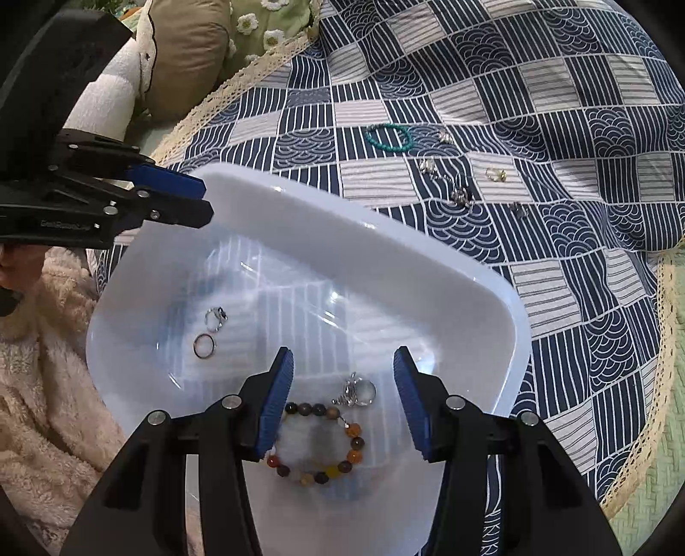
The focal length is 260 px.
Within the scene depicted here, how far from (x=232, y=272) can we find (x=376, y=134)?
0.23 m

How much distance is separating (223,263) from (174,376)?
0.380 ft

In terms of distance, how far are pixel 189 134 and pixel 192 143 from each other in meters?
0.02

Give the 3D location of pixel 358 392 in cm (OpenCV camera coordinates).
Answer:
(1.3, 7.8, 17.8)

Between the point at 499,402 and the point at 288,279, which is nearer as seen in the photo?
the point at 499,402

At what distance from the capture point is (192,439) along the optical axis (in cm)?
6.1

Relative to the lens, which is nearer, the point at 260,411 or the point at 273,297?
the point at 260,411

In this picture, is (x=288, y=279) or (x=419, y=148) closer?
(x=288, y=279)

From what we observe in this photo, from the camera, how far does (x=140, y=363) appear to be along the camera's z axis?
0.19 meters

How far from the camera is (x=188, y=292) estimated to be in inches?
8.78

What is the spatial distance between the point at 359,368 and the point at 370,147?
9.42 inches

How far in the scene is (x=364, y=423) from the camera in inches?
6.66

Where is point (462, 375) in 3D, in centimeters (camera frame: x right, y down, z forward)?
(7.9, 5.9, 15.1)

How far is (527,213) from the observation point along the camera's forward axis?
226 millimetres

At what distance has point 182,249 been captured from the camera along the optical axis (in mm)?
209

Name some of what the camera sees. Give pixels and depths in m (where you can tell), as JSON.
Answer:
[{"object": "patterned cloth", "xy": [555, 128]}, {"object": "turquoise bracelet", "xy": [388, 137]}, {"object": "beaded bracelet", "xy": [322, 445]}, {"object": "white tray", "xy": [427, 273], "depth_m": 0.146}]

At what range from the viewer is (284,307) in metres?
0.21

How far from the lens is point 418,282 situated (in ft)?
0.51
